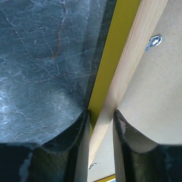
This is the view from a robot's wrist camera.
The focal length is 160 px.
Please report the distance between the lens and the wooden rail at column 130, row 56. 99 mm.
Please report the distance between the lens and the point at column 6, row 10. 74 mm.
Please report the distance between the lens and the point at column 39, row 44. 92 mm.
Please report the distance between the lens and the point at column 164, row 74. 149 mm.
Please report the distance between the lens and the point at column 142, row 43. 96 mm.
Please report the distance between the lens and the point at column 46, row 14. 81 mm.
